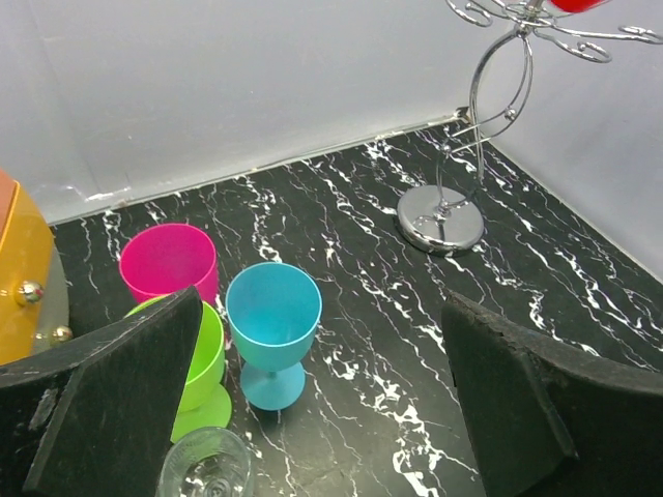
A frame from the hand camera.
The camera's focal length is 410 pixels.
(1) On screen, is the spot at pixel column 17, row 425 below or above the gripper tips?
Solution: The spot at pixel column 17, row 425 appears below the gripper tips in the picture.
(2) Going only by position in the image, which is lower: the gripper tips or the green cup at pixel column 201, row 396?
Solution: The green cup at pixel column 201, row 396 is lower in the image.
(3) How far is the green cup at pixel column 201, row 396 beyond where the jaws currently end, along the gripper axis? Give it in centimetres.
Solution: 4.1 cm.
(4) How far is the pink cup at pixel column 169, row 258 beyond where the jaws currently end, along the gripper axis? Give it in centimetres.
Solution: 17.2 cm.
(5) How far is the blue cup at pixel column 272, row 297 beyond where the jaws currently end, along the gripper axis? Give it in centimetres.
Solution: 13.8 cm.
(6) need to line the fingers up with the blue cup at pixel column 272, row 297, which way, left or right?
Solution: Easy: left.
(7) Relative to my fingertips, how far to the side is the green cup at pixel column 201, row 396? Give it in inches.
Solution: About 3.9 in to the left, I think.
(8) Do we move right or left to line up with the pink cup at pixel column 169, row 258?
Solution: The answer is left.
